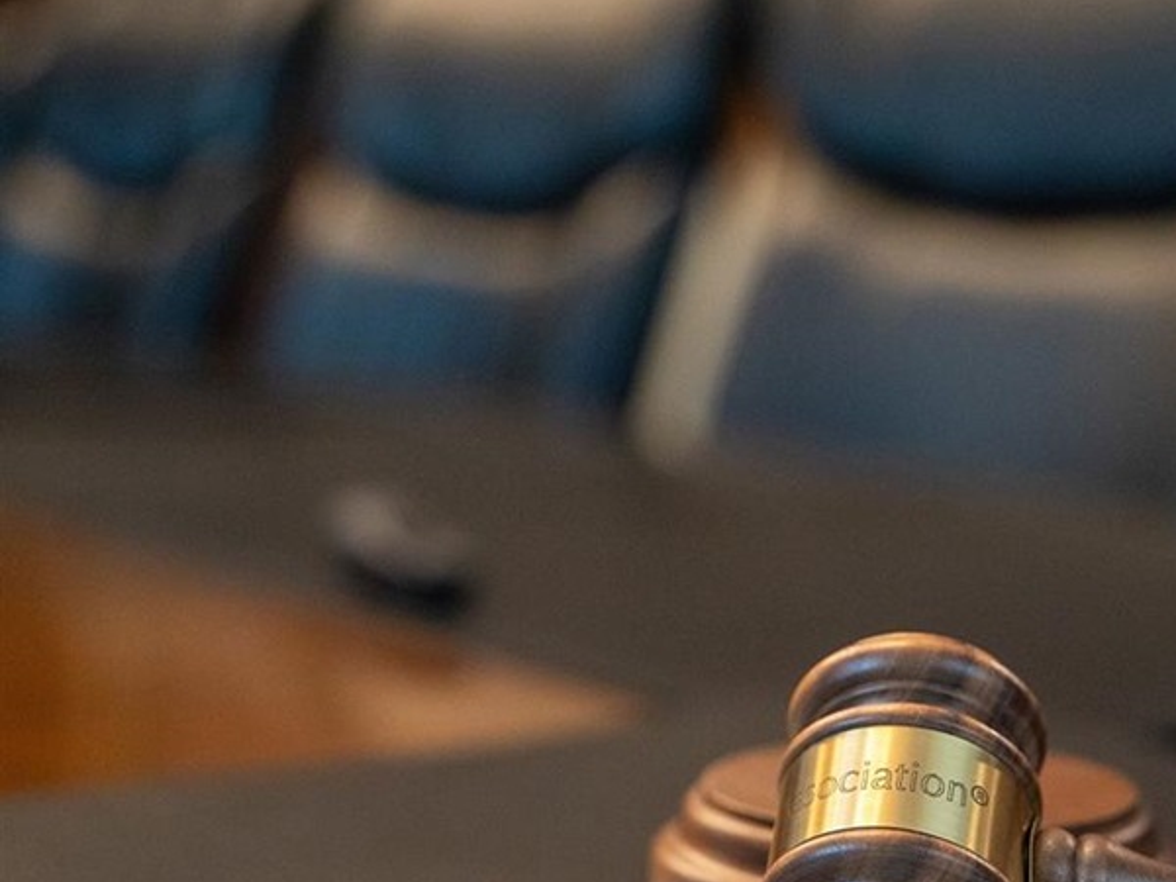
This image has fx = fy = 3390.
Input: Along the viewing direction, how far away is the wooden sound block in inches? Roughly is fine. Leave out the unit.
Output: 27
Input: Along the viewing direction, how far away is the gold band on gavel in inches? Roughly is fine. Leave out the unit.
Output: 24
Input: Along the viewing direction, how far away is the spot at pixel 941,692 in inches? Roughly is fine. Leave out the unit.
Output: 25
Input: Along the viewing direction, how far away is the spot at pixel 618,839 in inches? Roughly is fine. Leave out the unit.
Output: 32
